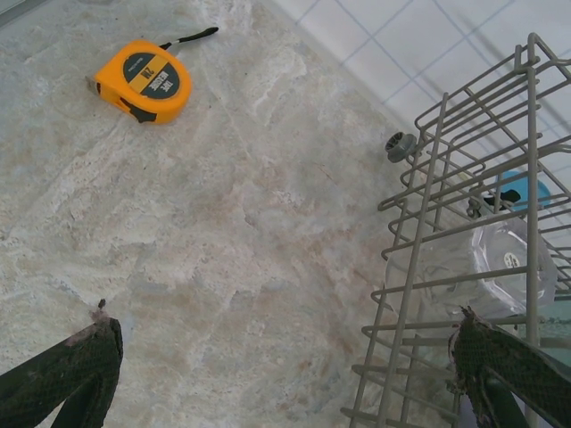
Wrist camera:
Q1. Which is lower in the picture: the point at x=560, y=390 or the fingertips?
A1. The point at x=560, y=390

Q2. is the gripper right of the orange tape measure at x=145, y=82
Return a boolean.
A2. True

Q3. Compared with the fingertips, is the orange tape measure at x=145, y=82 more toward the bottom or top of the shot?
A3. Top

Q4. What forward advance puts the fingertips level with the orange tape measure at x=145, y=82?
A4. 20 cm

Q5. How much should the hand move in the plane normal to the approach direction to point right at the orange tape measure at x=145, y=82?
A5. Left by 10 cm; up by 4 cm

